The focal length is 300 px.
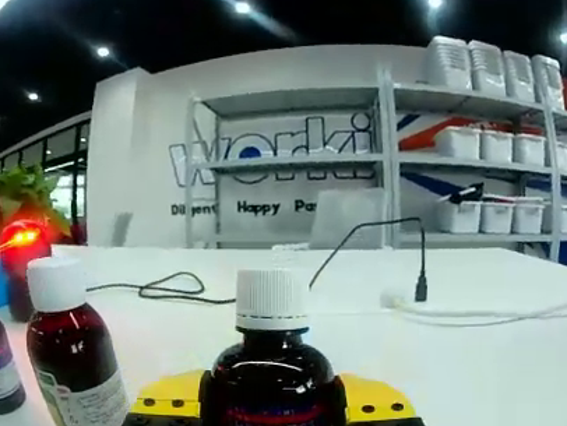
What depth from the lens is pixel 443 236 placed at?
188.2 centimetres

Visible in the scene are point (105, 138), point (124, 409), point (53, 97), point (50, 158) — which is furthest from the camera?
point (50, 158)

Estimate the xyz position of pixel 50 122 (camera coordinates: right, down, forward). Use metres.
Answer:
(-3.979, -1.656, 3.746)

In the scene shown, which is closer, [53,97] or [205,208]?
[205,208]

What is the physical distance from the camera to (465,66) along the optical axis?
179.2cm

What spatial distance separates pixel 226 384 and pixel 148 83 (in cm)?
360.6

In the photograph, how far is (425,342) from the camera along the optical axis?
25.3 centimetres

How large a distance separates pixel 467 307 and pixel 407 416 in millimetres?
349

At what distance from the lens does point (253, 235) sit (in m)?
2.54

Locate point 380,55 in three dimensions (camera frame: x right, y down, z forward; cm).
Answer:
(93.3, -155.0, 247.3)

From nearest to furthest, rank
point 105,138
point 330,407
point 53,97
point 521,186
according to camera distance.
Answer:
point 330,407
point 521,186
point 105,138
point 53,97

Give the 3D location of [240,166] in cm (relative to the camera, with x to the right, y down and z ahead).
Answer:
(-33.2, -36.4, 228.7)

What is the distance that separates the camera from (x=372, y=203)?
1.71m

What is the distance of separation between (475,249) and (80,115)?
5.16 meters

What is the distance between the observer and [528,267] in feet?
1.70

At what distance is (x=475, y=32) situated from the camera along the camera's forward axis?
202.4cm

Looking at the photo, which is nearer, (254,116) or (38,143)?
(254,116)

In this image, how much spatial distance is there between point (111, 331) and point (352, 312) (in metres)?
0.30

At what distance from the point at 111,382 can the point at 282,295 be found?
0.10 m

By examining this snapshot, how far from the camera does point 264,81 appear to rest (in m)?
2.70

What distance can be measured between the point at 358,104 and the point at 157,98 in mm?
2165

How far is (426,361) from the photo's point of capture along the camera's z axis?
21.8 cm

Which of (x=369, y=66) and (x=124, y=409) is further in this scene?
(x=369, y=66)
